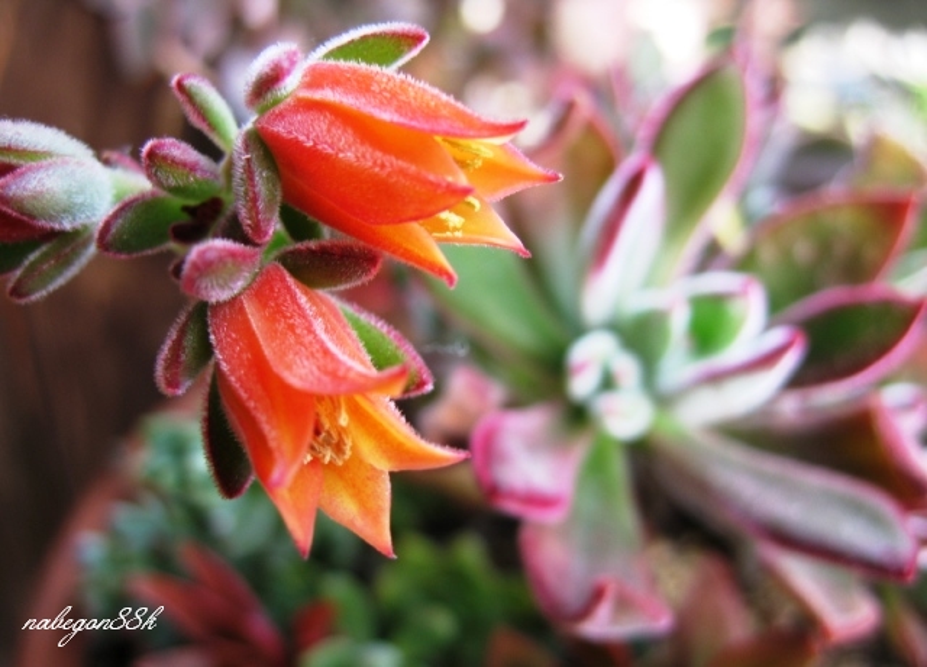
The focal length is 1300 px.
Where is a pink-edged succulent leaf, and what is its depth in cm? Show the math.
Position in the image: (787, 502)
Edge pixels: (656, 450), (917, 548)
Size in the image = sqrt((917 - 656)**2 + (548 - 450)**2) = 279 px
Actual size ~ 3.3 cm
Distance from the camera = focal length * actual size / size in the image = 1300 * 3.3 / 279 = 15.4 cm
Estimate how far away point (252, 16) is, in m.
0.248
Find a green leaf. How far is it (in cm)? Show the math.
Position in the image: (698, 155)
Edge pixels: (661, 283), (727, 63)
Size in the image = sqrt((727 - 661)**2 + (283 - 63)**2) = 230 px
Actual size ~ 2.9 cm
Distance from the camera = focal length * actual size / size in the image = 1300 * 2.9 / 230 = 16.4 cm
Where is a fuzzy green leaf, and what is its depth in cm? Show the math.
Position in the image: (223, 448)
Edge pixels: (213, 377), (236, 496)
Size in the image = sqrt((236 - 213)**2 + (496 - 377)**2) = 121 px
Actual size ~ 1.0 cm
Distance from the camera = focal length * actual size / size in the image = 1300 * 1.0 / 121 = 10.7 cm
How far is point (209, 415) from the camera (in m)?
0.111
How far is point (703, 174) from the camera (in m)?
0.168
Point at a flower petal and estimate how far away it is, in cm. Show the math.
Position in the image: (400, 100)
Edge pixels: (304, 74), (516, 132)
Size in the image = sqrt((516 - 304)**2 + (132 - 74)**2) = 220 px
Actual size ~ 1.8 cm
Distance from the camera = focal length * actual size / size in the image = 1300 * 1.8 / 220 = 10.6 cm
